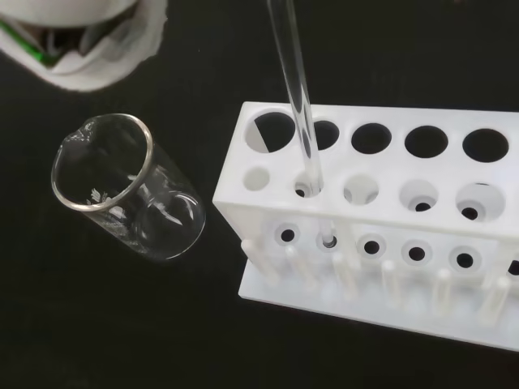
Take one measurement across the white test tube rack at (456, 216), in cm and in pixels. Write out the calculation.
True size ~ 13.4 cm
Edges: (364, 321), (372, 107)
Size in the image = sqrt((372 - 364)**2 + (321 - 107)**2) = 214 px
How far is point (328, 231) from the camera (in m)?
0.342
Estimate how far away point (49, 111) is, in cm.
48.5
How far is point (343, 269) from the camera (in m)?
0.277
